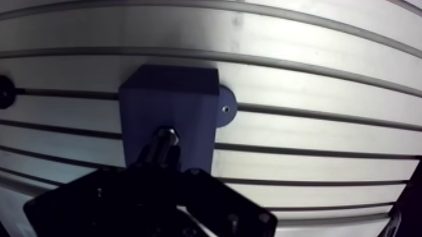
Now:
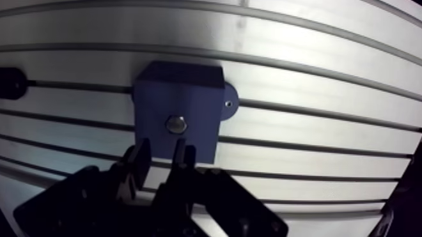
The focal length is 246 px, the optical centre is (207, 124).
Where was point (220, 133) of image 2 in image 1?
[217, 140]
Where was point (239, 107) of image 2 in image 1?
[238, 112]
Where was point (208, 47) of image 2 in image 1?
[202, 48]
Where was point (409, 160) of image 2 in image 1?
[418, 161]
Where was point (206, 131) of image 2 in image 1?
[201, 139]
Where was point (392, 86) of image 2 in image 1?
[401, 85]
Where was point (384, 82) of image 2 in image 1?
[393, 80]
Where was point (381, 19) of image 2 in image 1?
[389, 13]
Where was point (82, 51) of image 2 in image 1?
[69, 56]
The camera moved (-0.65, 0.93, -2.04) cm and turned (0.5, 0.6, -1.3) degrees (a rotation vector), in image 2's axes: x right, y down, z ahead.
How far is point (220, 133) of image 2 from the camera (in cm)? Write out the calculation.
In image 1: (217, 140)
Lens distortion: small
With the camera's turn undone = (217, 140) rotated by (-0.5, -0.6, 1.3) degrees = (214, 142)
Parallax in y = 142 - 133 = 9 px, too small to triangulate
Depth ≈ 29.1 cm
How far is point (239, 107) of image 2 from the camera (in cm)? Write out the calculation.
In image 1: (238, 112)
Lens distortion: small
With the camera's turn undone = (238, 112) rotated by (-0.5, -0.6, 1.3) degrees = (236, 115)
Parallax in y = 115 - 107 = 8 px, too small to triangulate
Depth ≈ 27.5 cm
